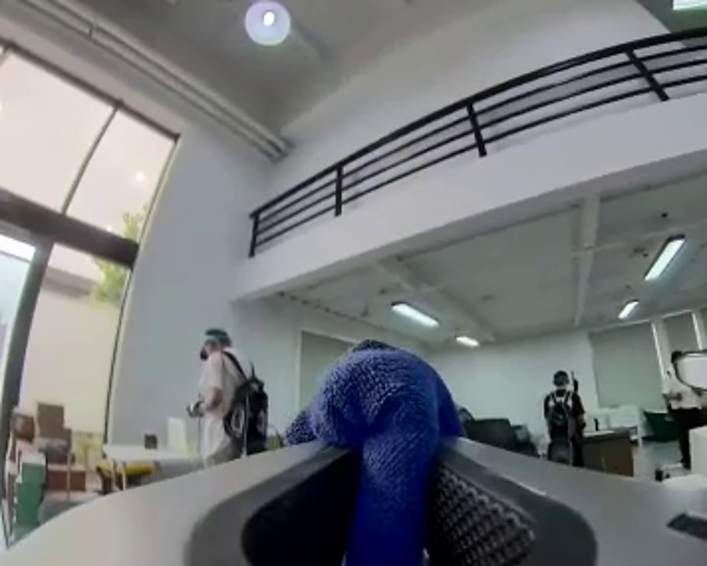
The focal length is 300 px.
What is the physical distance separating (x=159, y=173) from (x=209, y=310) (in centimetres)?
200.0

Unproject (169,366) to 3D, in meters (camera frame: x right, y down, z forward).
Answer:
(-2.112, 0.942, 3.131)

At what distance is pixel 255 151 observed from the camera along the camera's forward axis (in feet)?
15.232

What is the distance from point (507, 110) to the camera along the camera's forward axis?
2339 millimetres

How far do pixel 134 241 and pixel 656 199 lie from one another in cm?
561.0

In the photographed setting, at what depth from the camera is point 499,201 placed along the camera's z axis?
1.955m

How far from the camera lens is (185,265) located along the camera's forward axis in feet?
11.579

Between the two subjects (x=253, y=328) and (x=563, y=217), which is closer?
(x=563, y=217)

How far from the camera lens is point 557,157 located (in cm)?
174.0

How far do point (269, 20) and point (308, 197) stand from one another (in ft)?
7.392

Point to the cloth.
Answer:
(384, 491)

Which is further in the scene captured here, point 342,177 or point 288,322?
point 288,322

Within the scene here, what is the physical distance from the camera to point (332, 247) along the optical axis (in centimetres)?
287.8

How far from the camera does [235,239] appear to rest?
4118 mm

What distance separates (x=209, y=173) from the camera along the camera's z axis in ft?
13.039

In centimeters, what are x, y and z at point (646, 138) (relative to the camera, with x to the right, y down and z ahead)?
(191.3, -98.4, 134.9)

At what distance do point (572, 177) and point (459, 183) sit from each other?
83.6 centimetres
